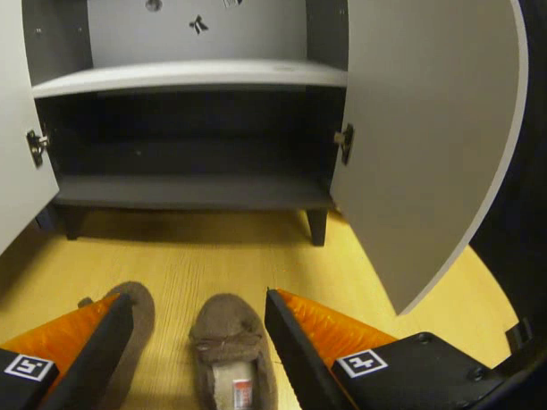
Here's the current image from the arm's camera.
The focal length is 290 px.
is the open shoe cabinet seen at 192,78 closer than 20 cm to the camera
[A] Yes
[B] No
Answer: [B] No
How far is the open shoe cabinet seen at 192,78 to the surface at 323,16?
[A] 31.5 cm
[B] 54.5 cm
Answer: [A] 31.5 cm
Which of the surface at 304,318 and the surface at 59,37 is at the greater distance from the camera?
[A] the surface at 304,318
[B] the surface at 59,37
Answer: [B] the surface at 59,37
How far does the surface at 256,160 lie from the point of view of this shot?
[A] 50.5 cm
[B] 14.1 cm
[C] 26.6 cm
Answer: [A] 50.5 cm
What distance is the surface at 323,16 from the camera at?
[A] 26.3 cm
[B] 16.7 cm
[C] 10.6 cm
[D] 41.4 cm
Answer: [D] 41.4 cm
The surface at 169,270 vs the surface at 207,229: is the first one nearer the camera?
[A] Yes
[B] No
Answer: [A] Yes
